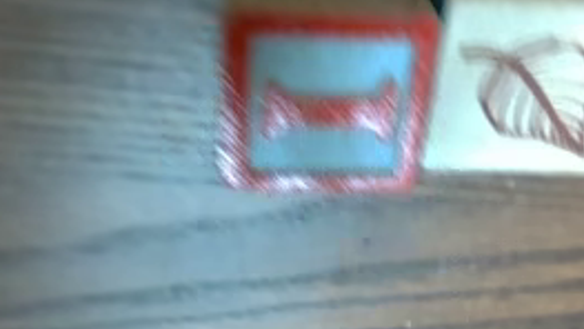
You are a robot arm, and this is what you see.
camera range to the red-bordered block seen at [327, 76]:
10 cm.
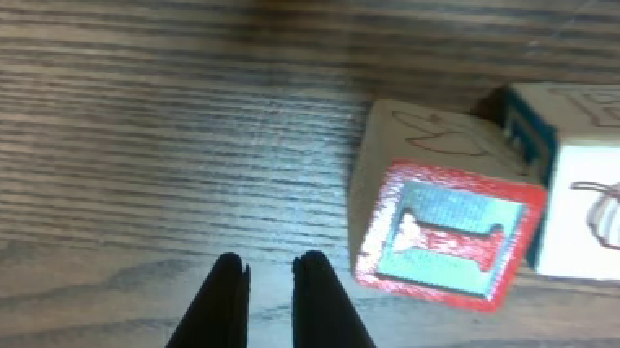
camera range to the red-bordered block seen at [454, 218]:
10 cm.
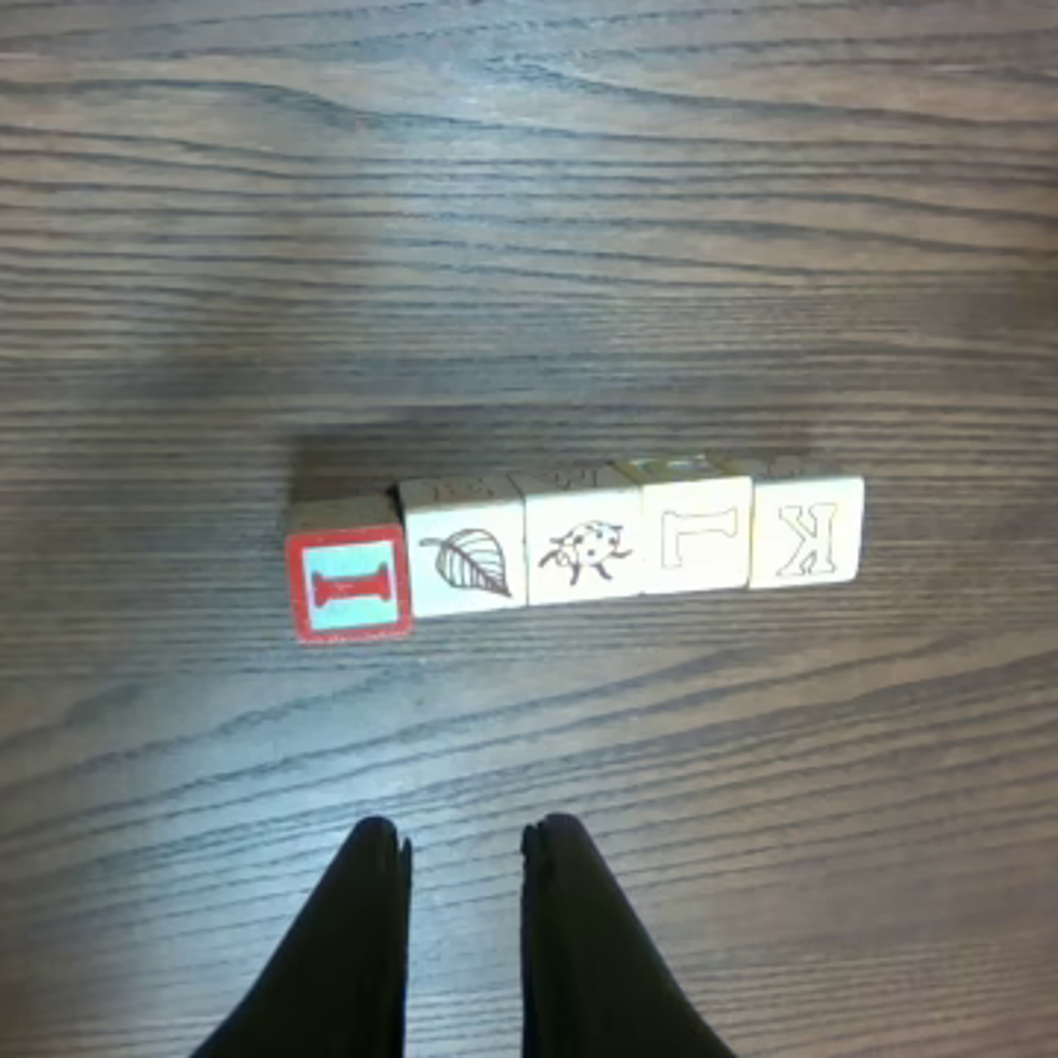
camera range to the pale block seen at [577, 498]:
24 cm.
